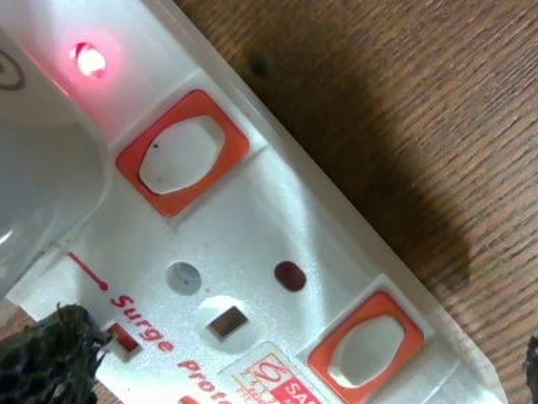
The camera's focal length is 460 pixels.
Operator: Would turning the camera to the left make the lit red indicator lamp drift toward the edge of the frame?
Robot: no
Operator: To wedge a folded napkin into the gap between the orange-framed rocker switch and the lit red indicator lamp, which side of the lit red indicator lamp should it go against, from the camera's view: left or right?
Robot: right
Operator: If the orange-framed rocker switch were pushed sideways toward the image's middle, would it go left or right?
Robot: right
